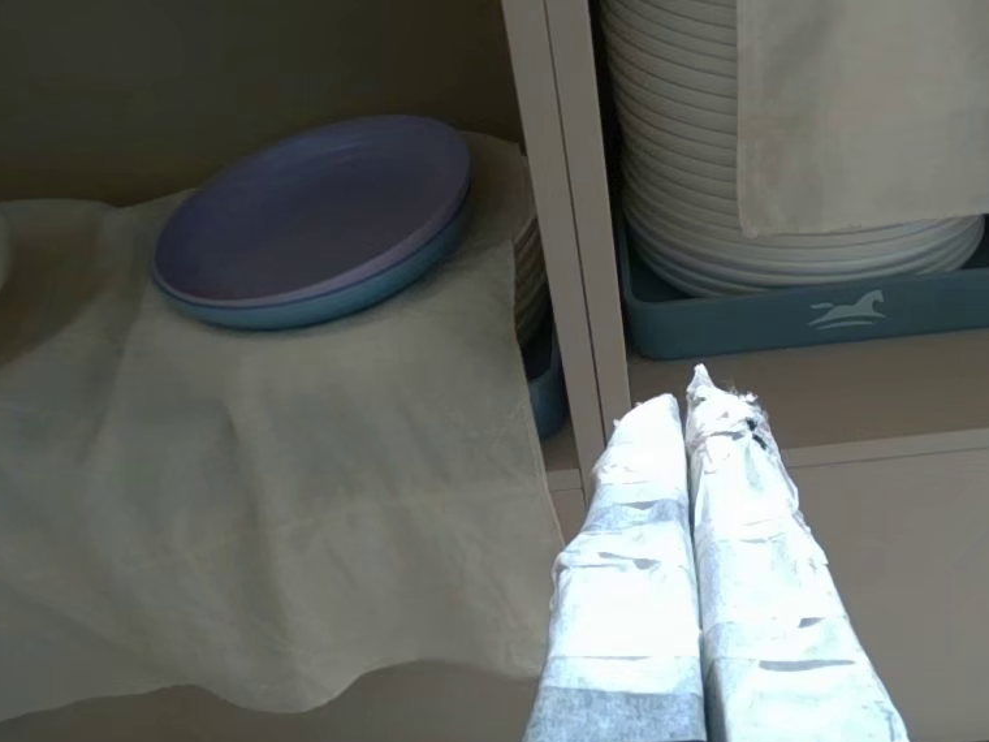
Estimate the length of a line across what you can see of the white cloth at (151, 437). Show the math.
Actual size ~ 31.7 cm
Edge pixels: (127, 209), (178, 684)
Apparent size = sqrt((178 - 127)**2 + (684 - 209)**2) = 478 px
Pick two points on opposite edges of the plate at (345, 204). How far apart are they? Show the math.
Actual size ~ 19.1 cm
Edge pixels: (154, 274), (470, 160)
Apparent size = sqrt((470 - 154)**2 + (274 - 160)**2) = 336 px
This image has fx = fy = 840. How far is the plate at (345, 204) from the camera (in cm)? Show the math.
Depth = focal length * actual size / apparent size = 840 * 19.1 / 336 = 47.8 cm
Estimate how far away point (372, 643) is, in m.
0.489
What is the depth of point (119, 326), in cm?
48.7
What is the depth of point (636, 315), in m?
0.488
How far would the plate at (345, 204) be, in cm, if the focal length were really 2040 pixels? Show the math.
Depth = focal length * actual size / apparent size = 2040 * 19.1 / 336 = 116.0 cm
